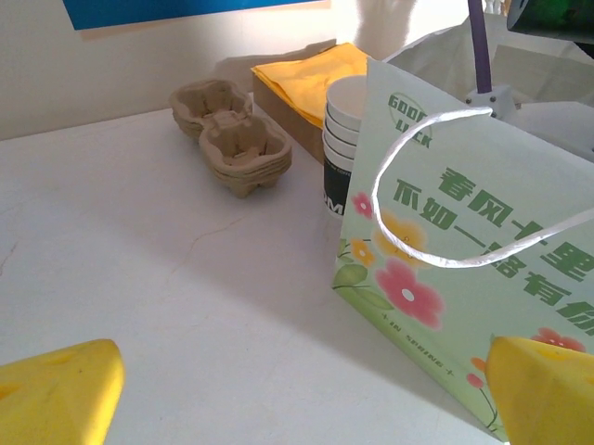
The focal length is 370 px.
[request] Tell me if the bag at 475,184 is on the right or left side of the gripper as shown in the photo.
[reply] right
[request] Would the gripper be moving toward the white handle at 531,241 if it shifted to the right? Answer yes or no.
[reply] yes
